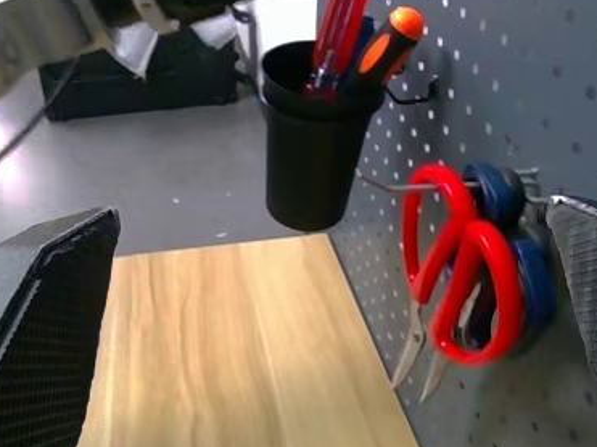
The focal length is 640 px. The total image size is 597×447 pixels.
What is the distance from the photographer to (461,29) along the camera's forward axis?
344 mm

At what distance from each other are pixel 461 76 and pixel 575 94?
0.329ft

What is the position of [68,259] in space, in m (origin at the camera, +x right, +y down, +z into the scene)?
(-0.029, 0.005, 0.080)

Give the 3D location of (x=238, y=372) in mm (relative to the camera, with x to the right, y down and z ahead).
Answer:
(-52, 128, 560)

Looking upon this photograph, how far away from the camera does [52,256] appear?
0.077m

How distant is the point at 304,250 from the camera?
28.08 inches

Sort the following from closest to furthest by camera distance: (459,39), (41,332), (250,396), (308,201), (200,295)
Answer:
1. (41,332)
2. (459,39)
3. (308,201)
4. (250,396)
5. (200,295)

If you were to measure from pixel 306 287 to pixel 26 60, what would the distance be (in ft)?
1.264

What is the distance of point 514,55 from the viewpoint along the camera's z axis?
0.294m

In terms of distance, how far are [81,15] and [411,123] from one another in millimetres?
222

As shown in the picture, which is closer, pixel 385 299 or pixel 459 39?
pixel 459 39

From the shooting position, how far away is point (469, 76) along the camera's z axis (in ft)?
1.111

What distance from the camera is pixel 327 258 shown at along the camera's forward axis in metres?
0.699

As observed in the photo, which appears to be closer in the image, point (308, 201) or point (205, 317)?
point (308, 201)

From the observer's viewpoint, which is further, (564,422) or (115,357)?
(115,357)

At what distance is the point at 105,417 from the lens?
0.520 meters

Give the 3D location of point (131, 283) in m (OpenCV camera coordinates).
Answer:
(-0.174, 0.062, 0.660)

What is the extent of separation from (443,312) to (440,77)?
0.149 metres

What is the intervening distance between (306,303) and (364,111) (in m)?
0.288

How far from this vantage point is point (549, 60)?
0.268 metres

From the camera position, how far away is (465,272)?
284mm

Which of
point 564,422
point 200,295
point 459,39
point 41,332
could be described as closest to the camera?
point 41,332

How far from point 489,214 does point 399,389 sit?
0.953ft
